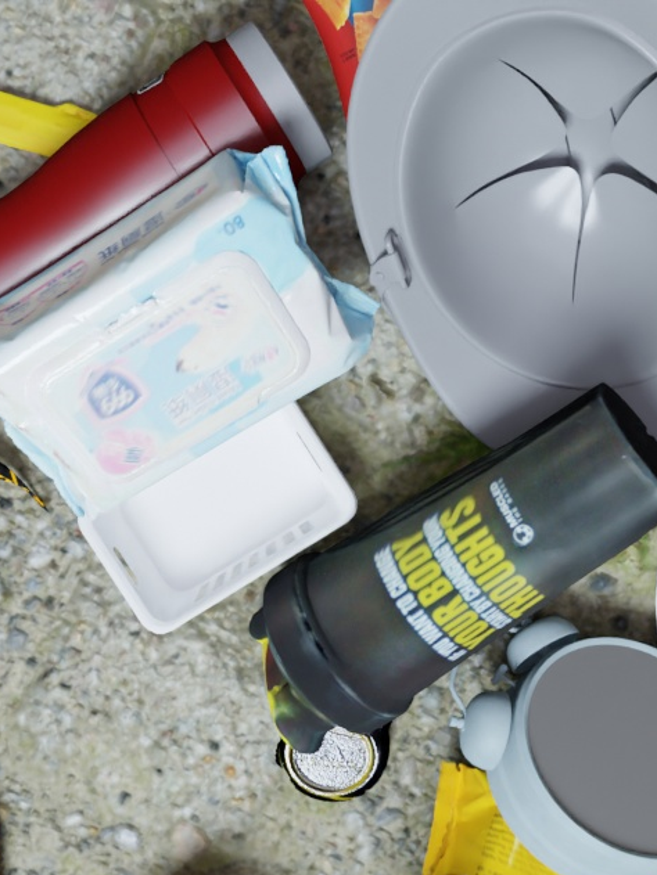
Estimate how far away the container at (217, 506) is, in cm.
66.9
